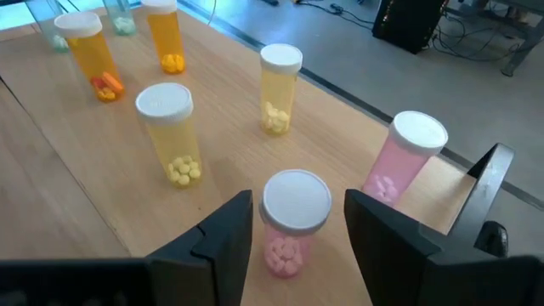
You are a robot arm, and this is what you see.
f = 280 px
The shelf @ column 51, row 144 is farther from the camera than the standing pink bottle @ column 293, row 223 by 93 mm.
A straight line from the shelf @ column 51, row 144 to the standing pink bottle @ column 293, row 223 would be 191 mm long.
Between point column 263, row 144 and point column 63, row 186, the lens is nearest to point column 263, row 144.
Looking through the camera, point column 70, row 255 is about 283 mm away.
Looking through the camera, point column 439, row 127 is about 134 mm away.
